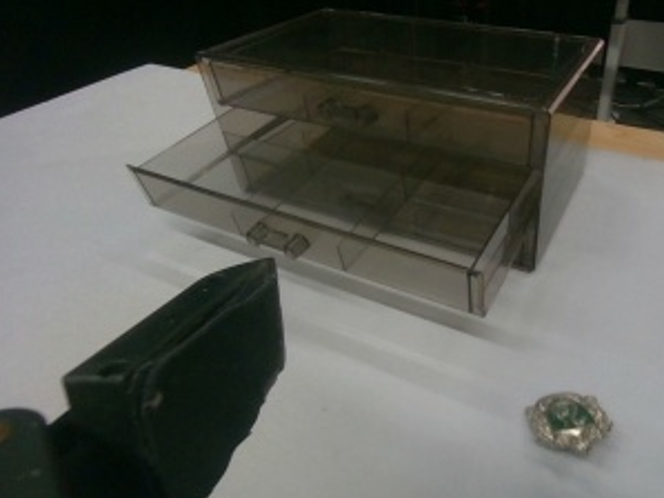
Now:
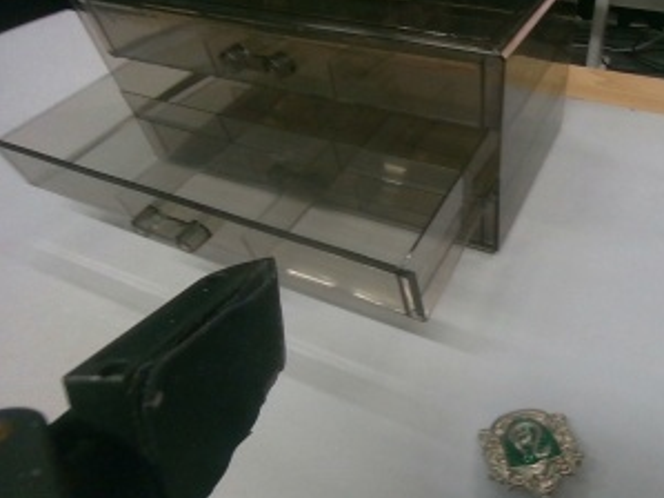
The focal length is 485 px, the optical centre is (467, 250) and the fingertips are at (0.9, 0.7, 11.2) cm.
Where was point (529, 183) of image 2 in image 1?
[559, 217]
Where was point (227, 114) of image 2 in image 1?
[309, 152]
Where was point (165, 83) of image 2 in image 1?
[256, 125]
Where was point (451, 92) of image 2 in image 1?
[489, 140]
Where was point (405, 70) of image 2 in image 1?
[459, 121]
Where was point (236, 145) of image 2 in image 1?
[316, 179]
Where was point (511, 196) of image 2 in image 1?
[546, 226]
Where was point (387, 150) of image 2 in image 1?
[447, 184]
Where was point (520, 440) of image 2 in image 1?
[560, 413]
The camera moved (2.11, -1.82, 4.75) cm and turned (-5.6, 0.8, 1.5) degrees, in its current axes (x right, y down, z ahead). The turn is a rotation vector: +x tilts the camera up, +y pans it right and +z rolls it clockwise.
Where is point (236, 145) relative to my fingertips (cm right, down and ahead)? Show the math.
Same point in image 1: (316, 179)
Lens distortion: small
Without the rotation = (316, 179) rotated by (5.6, -0.8, -1.5) degrees = (303, 133)
Disparity in x = 303 − 236 = 67 px
Pixels from centre = 303 − 467 = -164 px
Depth = (focal length × move right − pixels from centre × move ahead) ÷ disparity = (485 × 2.11 − (-164) × 4.75) ÷ 67 = (1023.35 − (-779)) ÷ 67 = 1802.35 ÷ 67 = 26.9 cm
Right of the camera = (x − centre x) × depth ÷ focal length = (236 − 467) × 26.9 ÷ 485 = -12.8 cm
Down from the camera = (y − centre y) × depth ÷ focal length = (145 − 250) × 26.9 ÷ 485 = -5.8 cm
Offset = (right, down, depth) − fingertips = (-12.8, -5.8, 26.9) − (0.9, 0.7, 11.2) = (-13.7, -6.5, 15.7) cm
Between the fingers? no
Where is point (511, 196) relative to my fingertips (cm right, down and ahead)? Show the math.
Same point in image 1: (546, 226)
Lens distortion: small
Without the rotation = (546, 226) rotated by (5.6, -0.8, -1.5) degrees = (539, 176)
Disparity in x = 539 − 511 = 28 px
Pixels from centre = 539 − 467 = 72 px
Depth = (focal length × move right − pixels from centre × move ahead) ÷ disparity = (485 × 2.11 − 72 × 4.75) ÷ 28 = (1023.35 − 342) ÷ 28 = 681.35 ÷ 28 = 24.3 cm
Right of the camera = (x − centre x) × depth ÷ focal length = (511 − 467) × 24.3 ÷ 485 = 2.2 cm
Down from the camera = (y − centre y) × depth ÷ focal length = (196 − 250) × 24.3 ÷ 485 = -2.7 cm
Offset = (right, down, depth) − fingertips = (2.2, -2.7, 24.3) − (0.9, 0.7, 11.2) = (1.3, -3.4, 13.1) cm
Between the fingers? no
